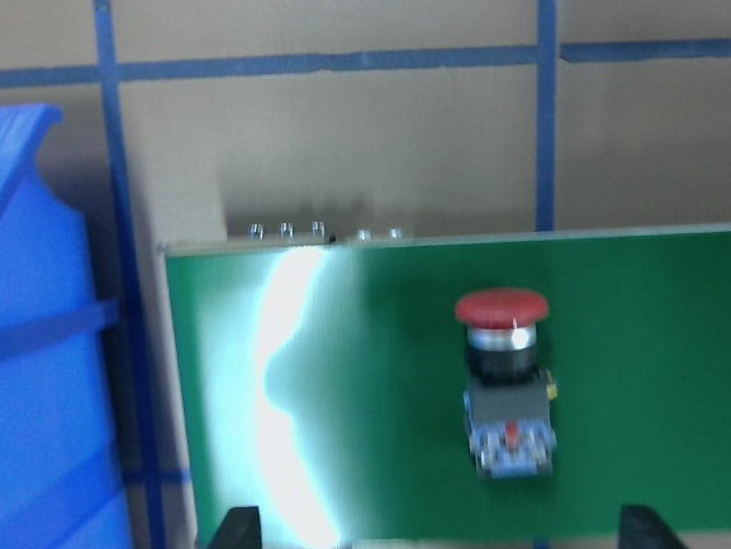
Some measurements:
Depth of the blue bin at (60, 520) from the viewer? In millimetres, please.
292 millimetres

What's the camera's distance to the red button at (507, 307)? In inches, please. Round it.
10 inches

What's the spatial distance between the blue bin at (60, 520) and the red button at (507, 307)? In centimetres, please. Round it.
24 centimetres

